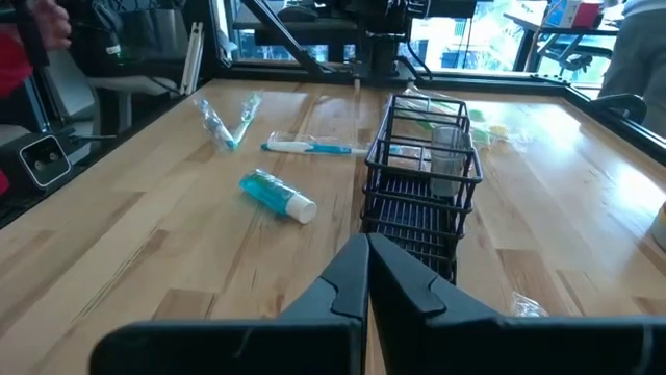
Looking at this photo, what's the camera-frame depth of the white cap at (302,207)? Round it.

That's 31 centimetres.

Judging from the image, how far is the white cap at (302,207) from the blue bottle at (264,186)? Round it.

The distance is about 5 centimetres.

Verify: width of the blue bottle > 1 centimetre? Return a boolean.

true

